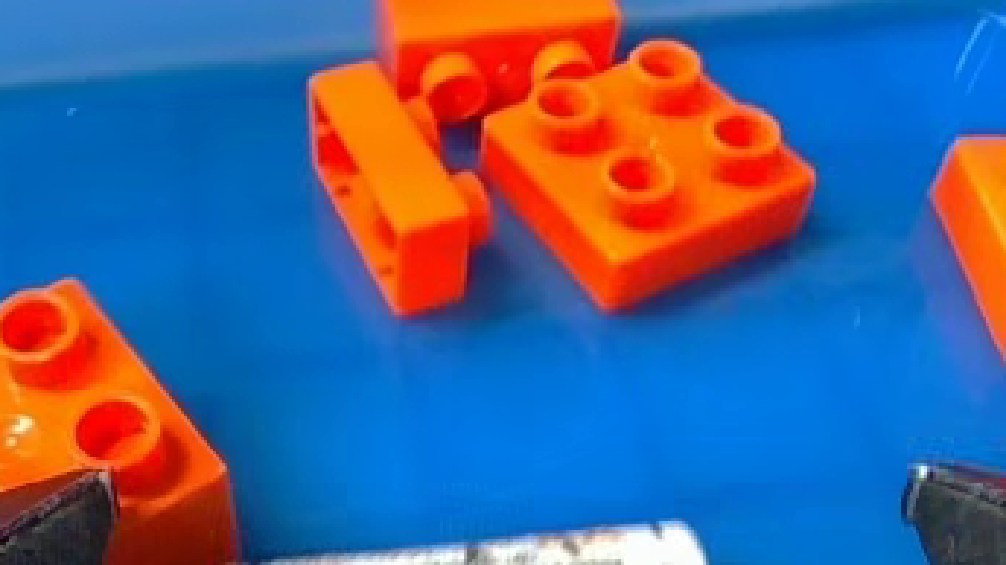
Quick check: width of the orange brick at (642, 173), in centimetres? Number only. 3.5
